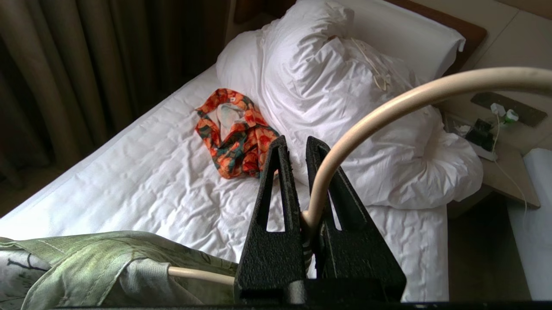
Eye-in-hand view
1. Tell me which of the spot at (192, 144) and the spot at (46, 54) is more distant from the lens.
The spot at (46, 54).
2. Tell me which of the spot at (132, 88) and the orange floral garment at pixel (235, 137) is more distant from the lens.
The spot at (132, 88).
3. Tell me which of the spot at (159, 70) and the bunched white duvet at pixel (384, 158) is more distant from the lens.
The spot at (159, 70).
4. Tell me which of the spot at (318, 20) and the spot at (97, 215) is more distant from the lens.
The spot at (318, 20).
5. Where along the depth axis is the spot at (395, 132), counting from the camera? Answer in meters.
Roughly 0.900 metres.
